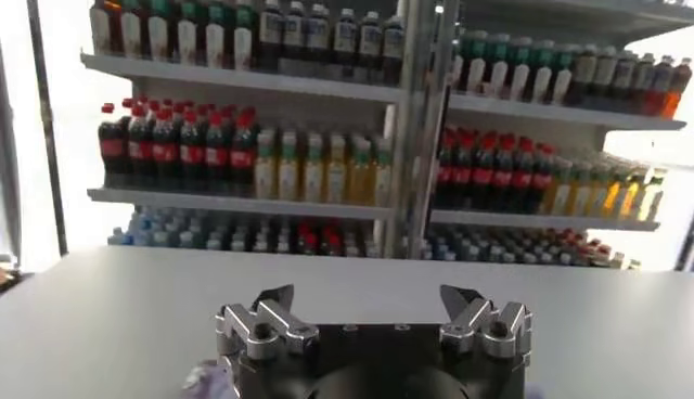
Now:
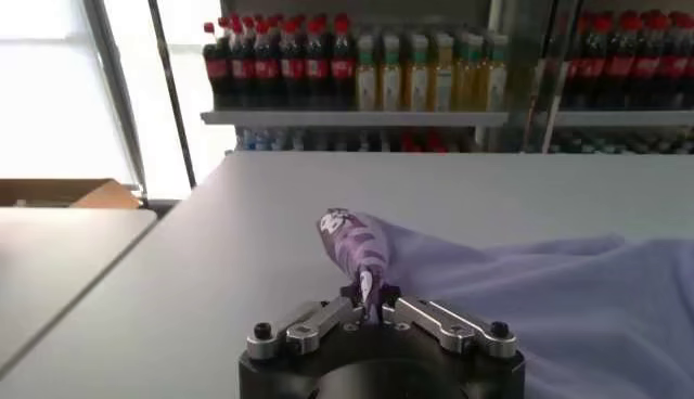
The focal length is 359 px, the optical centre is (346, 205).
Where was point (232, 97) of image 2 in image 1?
[126, 176]
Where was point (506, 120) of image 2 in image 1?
[393, 215]
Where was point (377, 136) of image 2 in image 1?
[278, 221]
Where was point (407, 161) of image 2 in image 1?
[262, 261]
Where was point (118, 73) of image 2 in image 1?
[8, 135]
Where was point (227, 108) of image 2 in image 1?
[118, 187]
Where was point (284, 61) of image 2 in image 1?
[183, 146]
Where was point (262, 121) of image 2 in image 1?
[154, 202]
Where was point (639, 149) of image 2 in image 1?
[507, 244]
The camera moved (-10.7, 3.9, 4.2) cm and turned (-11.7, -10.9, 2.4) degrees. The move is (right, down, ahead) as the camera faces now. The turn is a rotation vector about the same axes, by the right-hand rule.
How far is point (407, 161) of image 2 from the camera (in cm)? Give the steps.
Same point in image 1: (262, 261)
Lens distortion: small
Corrected for the turn = (262, 261) rotated by (11.7, 10.9, -2.4) degrees = (333, 188)
Parallax in x = 333 - 407 = -74 px
Pixels from centre = 333 - 346 = -13 px
Depth = (focal length * move right - pixels from centre * move ahead) / parallax = (359 * (-10.7) - (-13) * 4.2) / (-74) = (-3841.3 - (-54.6)) / (-74) = -3786.7 / (-74) = 51.2 cm
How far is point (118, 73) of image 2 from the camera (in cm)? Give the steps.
Same point in image 1: (8, 135)
Lens distortion: small
Corrected for the turn = (8, 135) rotated by (11.7, 10.9, -2.4) degrees = (101, 83)
Parallax in x = 101 - 118 = -17 px
Pixels from centre = 101 - 346 = -245 px
Depth = (focal length * move right - pixels from centre * move ahead) / parallax = (359 * (-10.7) - (-245) * 4.2) / (-17) = (-3841.3 - (-1029)) / (-17) = -2812.3 / (-17) = 165.4 cm
